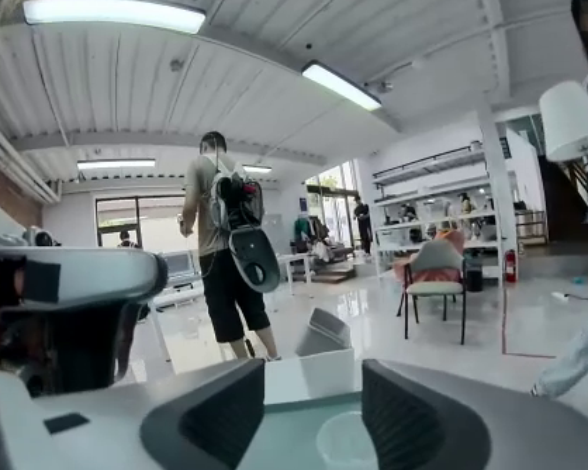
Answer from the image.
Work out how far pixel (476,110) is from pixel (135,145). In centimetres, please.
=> 520.7
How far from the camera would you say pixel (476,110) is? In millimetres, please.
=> 2468
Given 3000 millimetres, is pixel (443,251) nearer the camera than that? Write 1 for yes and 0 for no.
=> 1
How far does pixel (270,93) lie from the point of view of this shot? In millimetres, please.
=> 2554
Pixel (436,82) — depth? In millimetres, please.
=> 2300
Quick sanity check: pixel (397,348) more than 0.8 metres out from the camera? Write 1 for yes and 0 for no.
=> 1
